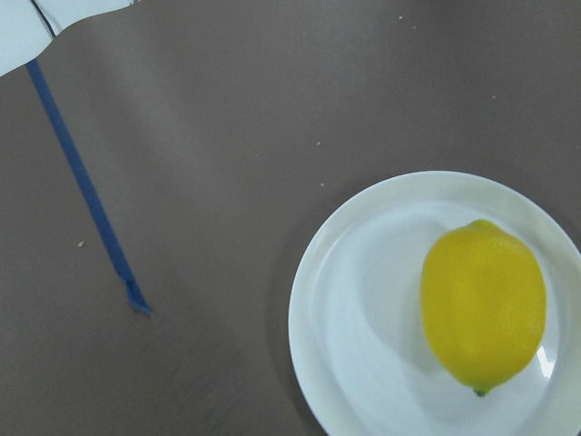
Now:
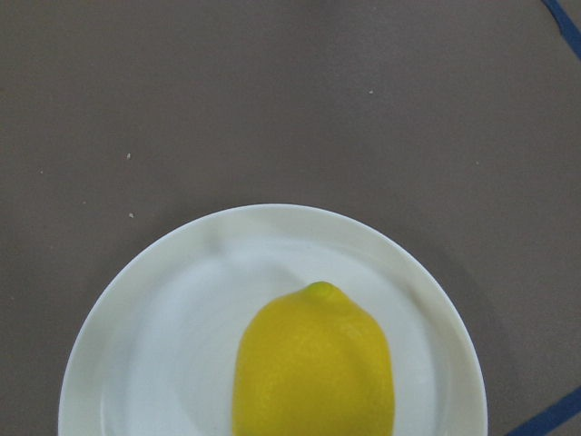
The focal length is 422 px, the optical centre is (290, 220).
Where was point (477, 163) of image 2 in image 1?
[579, 145]
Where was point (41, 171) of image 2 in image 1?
[255, 154]
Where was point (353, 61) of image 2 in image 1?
[479, 74]
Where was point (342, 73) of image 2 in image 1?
[472, 83]
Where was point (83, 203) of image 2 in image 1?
[287, 176]
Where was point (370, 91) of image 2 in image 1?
[494, 95]
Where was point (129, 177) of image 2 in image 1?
[319, 158]
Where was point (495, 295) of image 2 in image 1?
out of view
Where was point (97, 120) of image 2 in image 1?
[294, 119]
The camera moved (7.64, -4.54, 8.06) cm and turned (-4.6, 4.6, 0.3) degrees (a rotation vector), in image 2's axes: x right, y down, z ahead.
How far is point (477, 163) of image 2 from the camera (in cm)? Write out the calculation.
Same point in image 1: (579, 145)
Lens distortion: small
Corrected for the turn = (579, 145) rotated by (4.6, -4.6, -0.3) degrees = (536, 113)
Shift in x = 536 − 477 = 59 px
Pixels from centre = 536 − 290 = 246 px
Depth = (focal length × move right − pixels from centre × move ahead) ÷ shift = (422 × 7.64 − 246 × 8.06) ÷ 59 = (3224.08 − 1982.76) ÷ 59 = 1241.32 ÷ 59 = 21.0 cm
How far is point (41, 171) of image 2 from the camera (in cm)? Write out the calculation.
Same point in image 1: (255, 154)
Lens distortion: small
Corrected for the turn = (255, 154) rotated by (4.6, -4.6, -0.3) degrees = (219, 118)
Shift in x = 219 − 41 = 178 px
Pixels from centre = 219 − 290 = -71 px
Depth = (focal length × move right − pixels from centre × move ahead) ÷ shift = (422 × 7.64 − (-71) × 8.06) ÷ 178 = (3224.08 − (-572.26)) ÷ 178 = 3796.34 ÷ 178 = 21.3 cm
